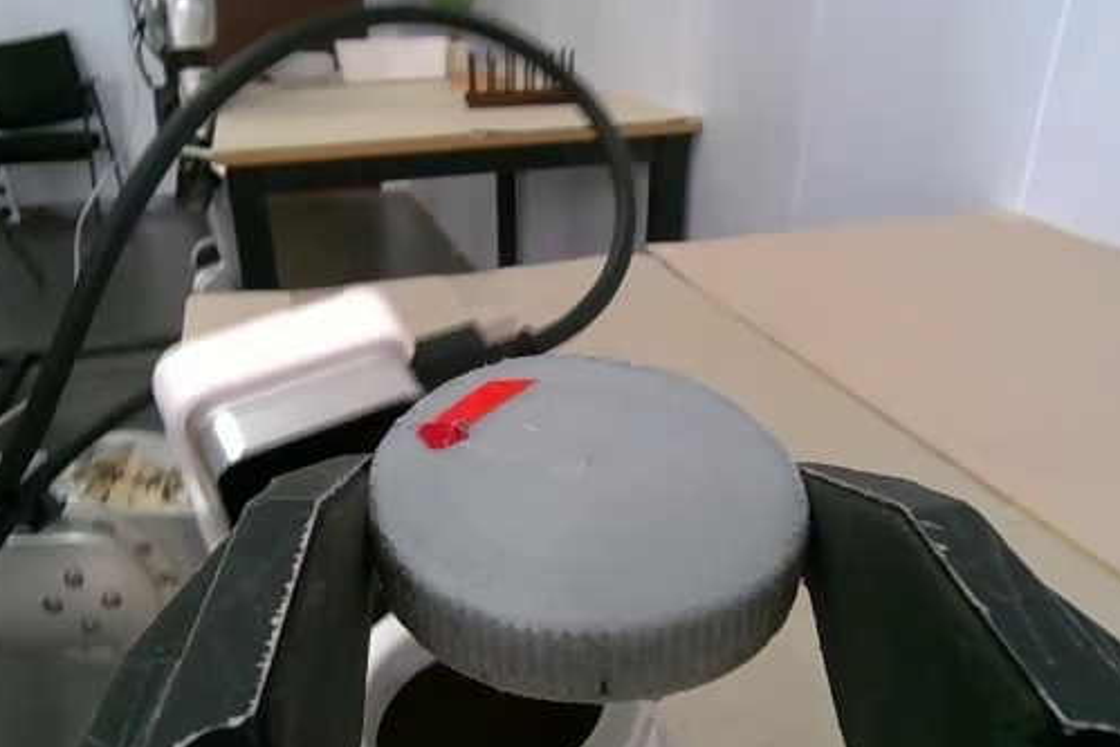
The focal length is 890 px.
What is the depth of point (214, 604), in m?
0.068
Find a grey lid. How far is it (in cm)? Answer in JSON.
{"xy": [595, 541], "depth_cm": 8.9}
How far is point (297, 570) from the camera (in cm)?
7.3
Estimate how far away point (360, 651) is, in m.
0.090
